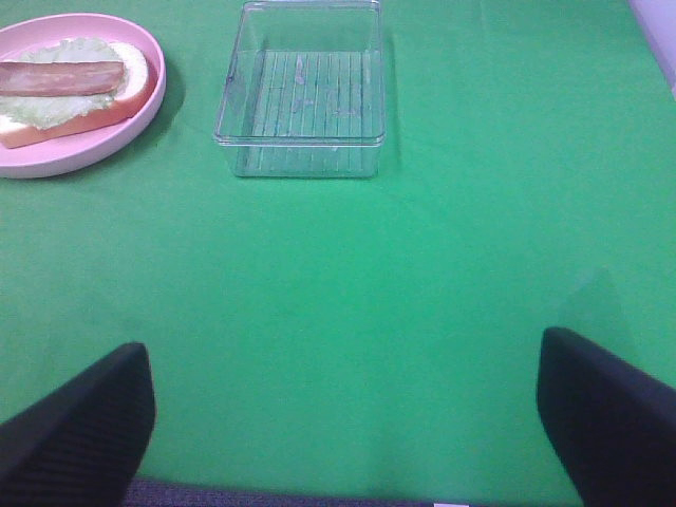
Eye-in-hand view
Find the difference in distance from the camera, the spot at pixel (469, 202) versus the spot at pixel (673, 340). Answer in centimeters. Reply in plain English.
7.1 cm.
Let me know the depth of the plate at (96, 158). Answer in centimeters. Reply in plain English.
About 44.3 cm.
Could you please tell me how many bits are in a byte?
Eight bits
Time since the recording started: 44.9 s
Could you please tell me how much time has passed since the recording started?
44.9 seconds have passed since the recording started.
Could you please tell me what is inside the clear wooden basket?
It looks like clear plastic, not wood, and it's empty.
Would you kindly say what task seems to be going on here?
Someone seems to be putting together a sandwich.
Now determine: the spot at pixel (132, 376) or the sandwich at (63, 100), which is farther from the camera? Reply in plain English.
That's the sandwich at (63, 100).
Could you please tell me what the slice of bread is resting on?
The slice of bread is resting on a pink plate.
